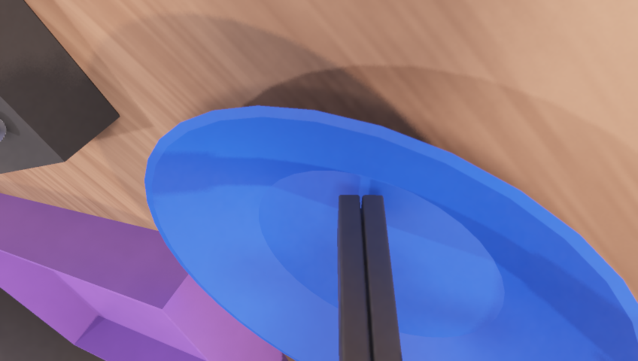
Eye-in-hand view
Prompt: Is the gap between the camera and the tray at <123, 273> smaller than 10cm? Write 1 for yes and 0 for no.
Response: 0

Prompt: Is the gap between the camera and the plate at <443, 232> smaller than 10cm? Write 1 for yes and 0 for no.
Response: 0

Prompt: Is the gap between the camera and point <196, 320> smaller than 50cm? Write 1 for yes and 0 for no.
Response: 1

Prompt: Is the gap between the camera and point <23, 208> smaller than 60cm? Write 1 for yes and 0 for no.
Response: 1

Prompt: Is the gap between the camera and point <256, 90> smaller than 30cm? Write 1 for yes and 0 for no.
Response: 1

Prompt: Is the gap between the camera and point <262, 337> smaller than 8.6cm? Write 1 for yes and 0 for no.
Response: 0

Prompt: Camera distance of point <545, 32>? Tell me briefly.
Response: 8.0cm from the camera.

